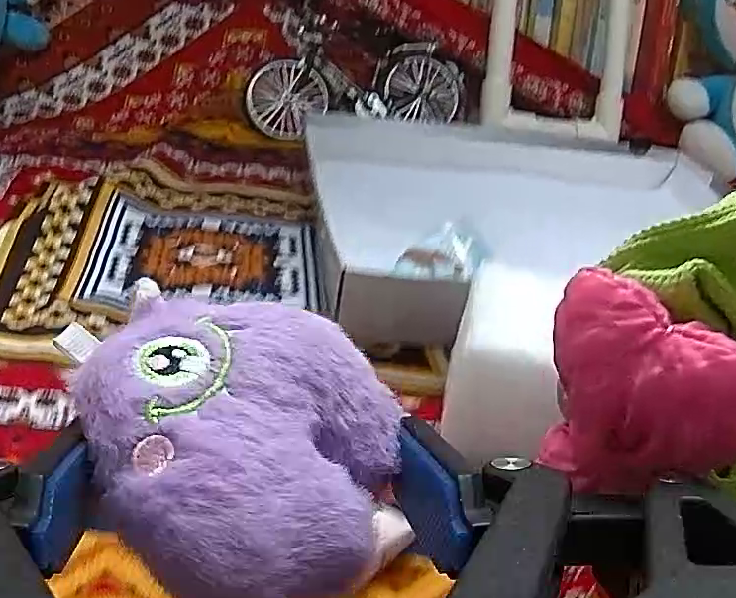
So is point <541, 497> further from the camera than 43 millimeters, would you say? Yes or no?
Yes.
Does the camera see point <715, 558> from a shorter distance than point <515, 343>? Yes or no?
Yes.
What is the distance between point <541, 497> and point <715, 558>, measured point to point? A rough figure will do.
Around 27 millimeters, point to point.
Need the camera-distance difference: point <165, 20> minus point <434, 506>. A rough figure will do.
I'd say 409 millimeters.
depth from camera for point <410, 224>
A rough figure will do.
About 429 millimeters.
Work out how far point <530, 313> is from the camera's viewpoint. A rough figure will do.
Point <530, 313> sits about 251 millimeters away.
